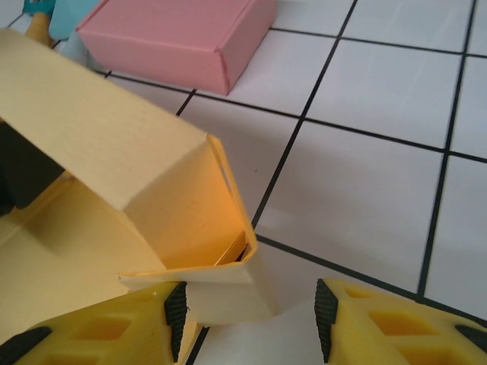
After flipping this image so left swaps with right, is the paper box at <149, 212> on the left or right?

right

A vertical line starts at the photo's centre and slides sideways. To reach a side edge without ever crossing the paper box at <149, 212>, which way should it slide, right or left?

right

